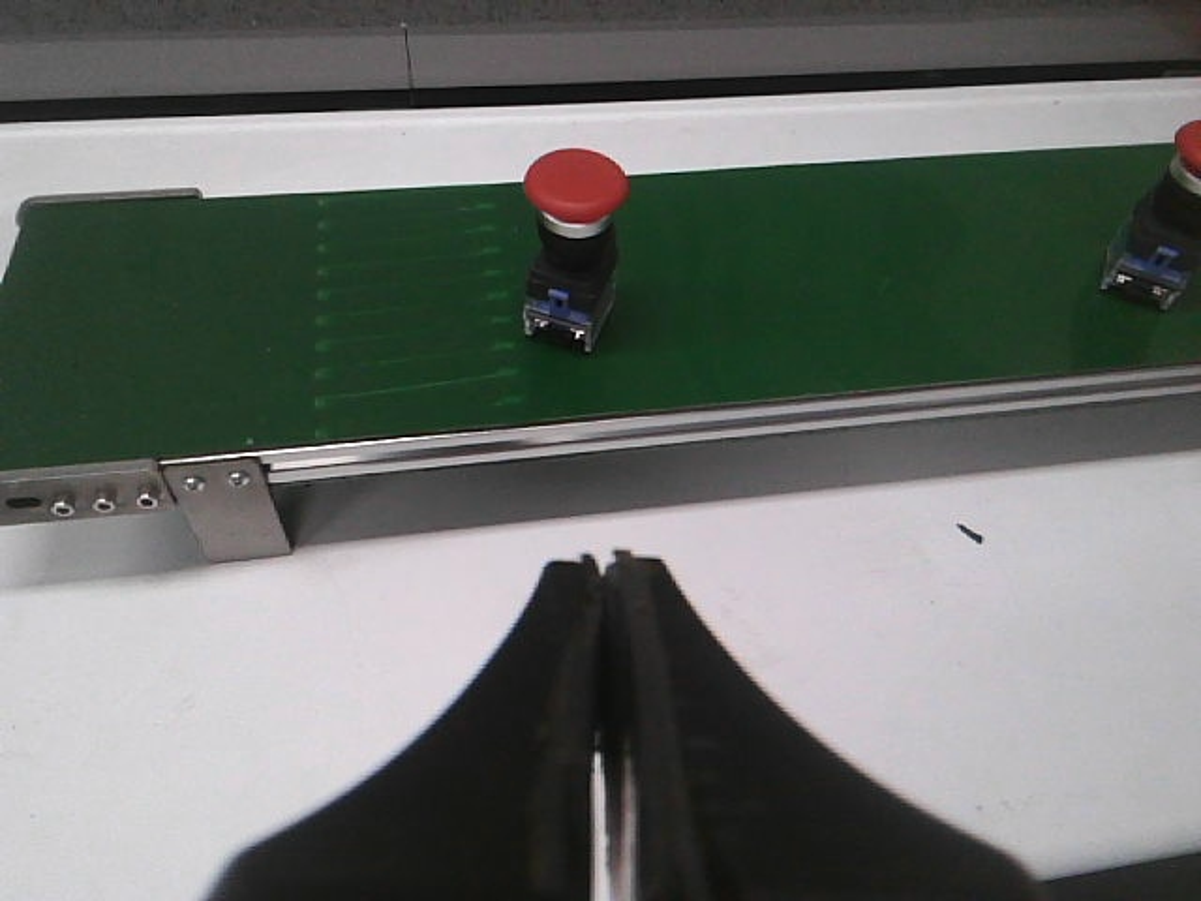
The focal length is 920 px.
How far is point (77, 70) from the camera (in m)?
0.546
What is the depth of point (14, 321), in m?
0.372
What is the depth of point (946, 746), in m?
0.356
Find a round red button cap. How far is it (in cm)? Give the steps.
Location: (577, 186)
Opposite edges: (524, 185), (627, 185)
Apparent size = 627 - 524 = 103 px
Actual size ≈ 3.8 cm
Distance from the camera = focal length × actual size / apparent size = 920 × 3.8 / 103 = 33.9 cm
